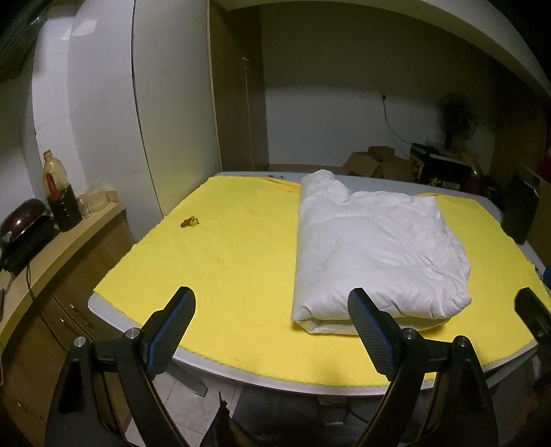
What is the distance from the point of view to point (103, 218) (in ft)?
1.857

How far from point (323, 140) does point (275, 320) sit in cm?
195.4

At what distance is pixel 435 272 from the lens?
220mm

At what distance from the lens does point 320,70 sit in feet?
4.957

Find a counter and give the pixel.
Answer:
[48, 250]

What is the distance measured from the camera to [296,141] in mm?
1982

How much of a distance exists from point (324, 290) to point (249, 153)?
1432 mm

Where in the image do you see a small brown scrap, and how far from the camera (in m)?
(189, 222), 0.591 m

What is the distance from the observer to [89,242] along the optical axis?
519 mm

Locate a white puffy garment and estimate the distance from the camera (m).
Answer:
[372,251], 0.284 m

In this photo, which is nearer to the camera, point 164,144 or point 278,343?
point 278,343

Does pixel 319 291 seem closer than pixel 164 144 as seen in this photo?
Yes

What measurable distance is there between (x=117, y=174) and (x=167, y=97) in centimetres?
31.4

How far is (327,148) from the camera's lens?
6.357ft

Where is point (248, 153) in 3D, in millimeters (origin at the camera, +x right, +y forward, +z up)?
(-171, 1499, 576)

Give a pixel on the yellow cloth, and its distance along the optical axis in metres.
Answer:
(224,261), 0.450 metres

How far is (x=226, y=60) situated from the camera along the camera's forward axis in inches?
35.13

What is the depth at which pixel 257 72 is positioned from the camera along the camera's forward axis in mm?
1451

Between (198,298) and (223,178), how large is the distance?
0.622m

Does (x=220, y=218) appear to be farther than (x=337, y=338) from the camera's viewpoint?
Yes

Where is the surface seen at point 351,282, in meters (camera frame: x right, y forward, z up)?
(0.104, 0.259, -0.068)
